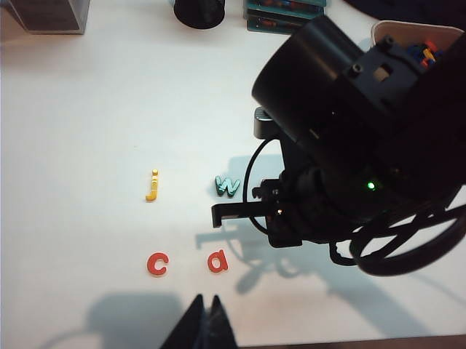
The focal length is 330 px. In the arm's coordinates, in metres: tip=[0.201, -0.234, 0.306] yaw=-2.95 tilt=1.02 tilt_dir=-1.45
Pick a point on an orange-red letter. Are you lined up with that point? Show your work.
Orange-red letter: at (219, 254)
Spot straight below the gripper: (192, 346)
Gap right in the picture ~ 0.022 m
Gap up in the picture ~ 0.093 m
Picture right, in the arm's axes = (cos(yaw), sin(yaw)) = (cos(-2.95), sin(-2.95)) = (-0.982, -0.190)
Picture up, in the arm's axes = (-sin(yaw), cos(yaw)) = (0.190, -0.982)
Move = gap right * picture right + gap up * picture up = 0.022 * (-0.982, -0.190) + 0.093 * (0.190, -0.982) = (-0.004, -0.096) m
New position = tip + move = (0.201, -0.234) + (-0.004, -0.096) = (0.197, -0.330) m
Length of the move = sqrt((-0.004)**2 + (-0.096)**2) = 0.096 m
Lined up (within 0.02 m)? 0.096 >= 0.02, so no
